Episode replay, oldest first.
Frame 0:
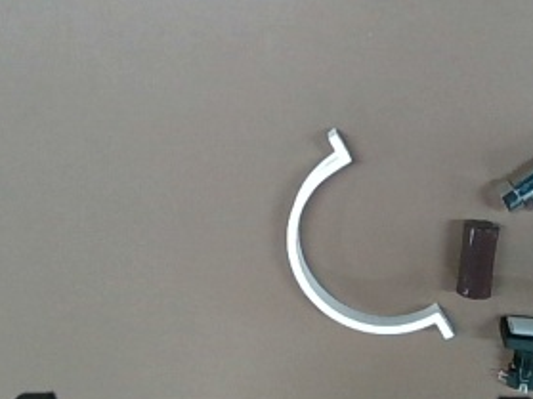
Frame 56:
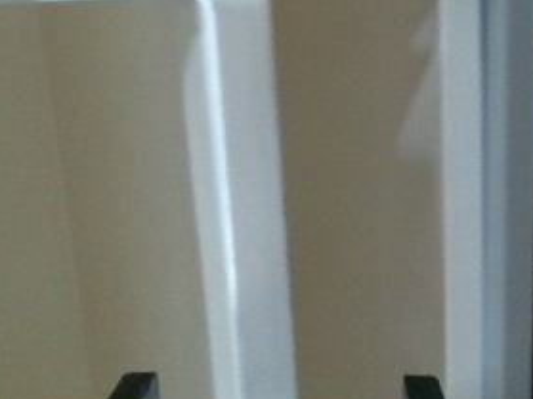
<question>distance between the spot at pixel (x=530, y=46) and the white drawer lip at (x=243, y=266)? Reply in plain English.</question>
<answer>Roughly 3.7 inches.</answer>
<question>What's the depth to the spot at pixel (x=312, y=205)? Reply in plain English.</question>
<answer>10.5 inches, roughly.</answer>
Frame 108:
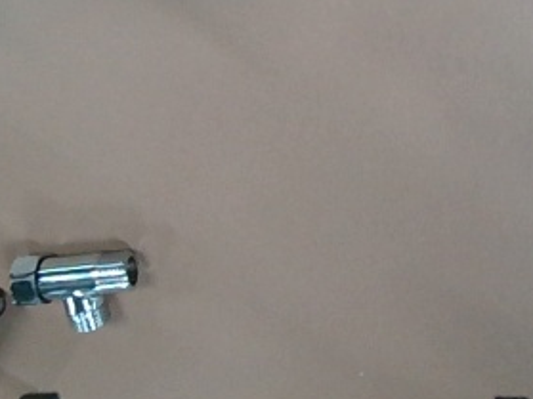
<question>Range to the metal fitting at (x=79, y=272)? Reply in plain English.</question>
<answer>The camera is 14.4 inches from the metal fitting at (x=79, y=272).</answer>
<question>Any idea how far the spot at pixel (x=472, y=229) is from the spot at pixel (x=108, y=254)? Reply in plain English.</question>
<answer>roughly 7.0 inches</answer>
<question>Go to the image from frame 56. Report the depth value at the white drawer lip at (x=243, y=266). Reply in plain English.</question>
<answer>Roughly 6.3 inches.</answer>
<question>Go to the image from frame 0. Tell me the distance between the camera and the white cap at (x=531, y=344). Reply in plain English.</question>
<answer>Its depth is about 23.6 inches.</answer>
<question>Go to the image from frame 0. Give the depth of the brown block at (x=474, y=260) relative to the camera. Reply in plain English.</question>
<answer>Close to 23.5 inches.</answer>
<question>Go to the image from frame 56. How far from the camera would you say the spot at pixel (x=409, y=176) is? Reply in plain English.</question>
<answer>Roughly 8.3 inches from the viewpoint.</answer>
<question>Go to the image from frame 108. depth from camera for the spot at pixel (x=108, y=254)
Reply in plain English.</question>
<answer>14.6 inches, roughly.</answer>
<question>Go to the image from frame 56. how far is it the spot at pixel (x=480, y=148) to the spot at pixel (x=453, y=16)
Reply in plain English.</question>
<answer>roughly 1.4 inches</answer>
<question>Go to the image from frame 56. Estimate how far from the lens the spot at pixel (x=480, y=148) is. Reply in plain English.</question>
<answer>Roughly 7.5 inches from the viewpoint.</answer>
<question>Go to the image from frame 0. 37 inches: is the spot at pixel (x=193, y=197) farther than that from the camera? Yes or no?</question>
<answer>no</answer>
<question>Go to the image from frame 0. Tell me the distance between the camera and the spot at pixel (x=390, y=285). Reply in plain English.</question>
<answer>I'd say 25.1 inches.</answer>
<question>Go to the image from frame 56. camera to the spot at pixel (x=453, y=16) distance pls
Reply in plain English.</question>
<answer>7.1 inches, roughly.</answer>
